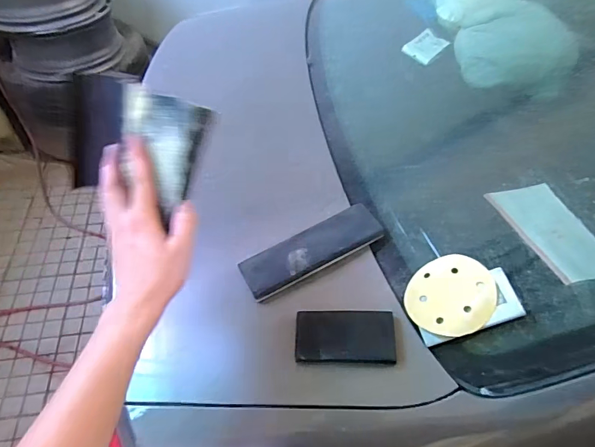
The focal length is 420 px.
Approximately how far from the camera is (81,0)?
240.0cm

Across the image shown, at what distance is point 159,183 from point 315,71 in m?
0.75

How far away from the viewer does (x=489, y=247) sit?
64.0cm

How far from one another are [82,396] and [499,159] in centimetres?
68.9

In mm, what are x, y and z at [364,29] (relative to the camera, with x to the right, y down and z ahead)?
(205, -590, 1271)

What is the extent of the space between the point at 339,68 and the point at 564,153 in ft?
1.90

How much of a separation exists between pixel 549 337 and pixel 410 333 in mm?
180

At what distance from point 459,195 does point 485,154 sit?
0.10 m

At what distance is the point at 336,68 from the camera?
1.07 m

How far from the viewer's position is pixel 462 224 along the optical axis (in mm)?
674

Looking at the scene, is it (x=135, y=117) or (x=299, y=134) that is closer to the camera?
(x=135, y=117)

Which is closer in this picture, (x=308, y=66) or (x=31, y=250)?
(x=308, y=66)

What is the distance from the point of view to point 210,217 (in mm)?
799

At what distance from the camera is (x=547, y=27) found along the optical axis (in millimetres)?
1009

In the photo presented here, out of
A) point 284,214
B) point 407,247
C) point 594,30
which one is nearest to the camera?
point 407,247

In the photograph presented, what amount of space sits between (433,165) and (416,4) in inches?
34.09

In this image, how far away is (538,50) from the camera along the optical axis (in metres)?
0.99

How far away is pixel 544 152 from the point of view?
2.258 ft

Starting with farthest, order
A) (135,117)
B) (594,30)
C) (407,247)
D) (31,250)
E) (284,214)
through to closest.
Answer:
(31,250) > (594,30) > (284,214) > (407,247) > (135,117)

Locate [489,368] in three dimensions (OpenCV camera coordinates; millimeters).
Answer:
(260, 196, 566)

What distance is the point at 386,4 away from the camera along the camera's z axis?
1.39 m

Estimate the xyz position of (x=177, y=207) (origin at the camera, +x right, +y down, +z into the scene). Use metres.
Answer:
(-0.128, -0.017, 0.448)

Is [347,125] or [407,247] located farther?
[347,125]
